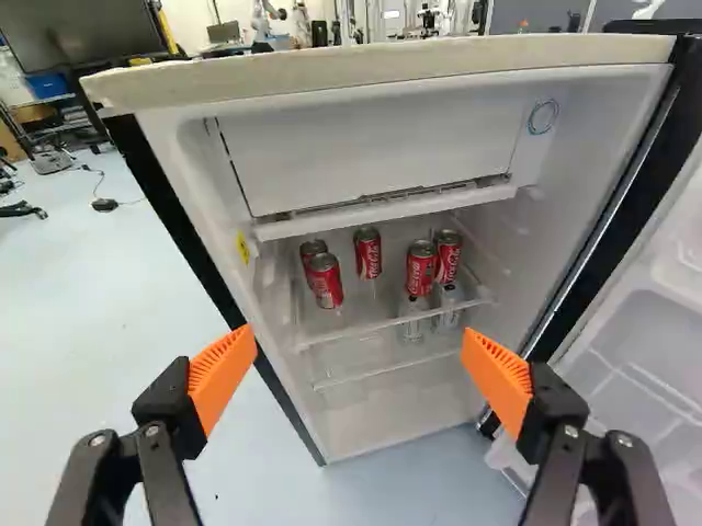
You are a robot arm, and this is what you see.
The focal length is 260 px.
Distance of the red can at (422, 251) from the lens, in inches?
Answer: About 19.1 in.
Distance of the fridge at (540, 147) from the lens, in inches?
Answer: About 13.0 in.
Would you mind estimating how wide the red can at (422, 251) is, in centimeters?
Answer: Around 4.9 cm across.
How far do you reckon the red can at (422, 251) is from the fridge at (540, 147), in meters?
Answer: It's about 0.227 m.
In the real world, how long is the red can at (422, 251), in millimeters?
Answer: Looks like 109 mm.
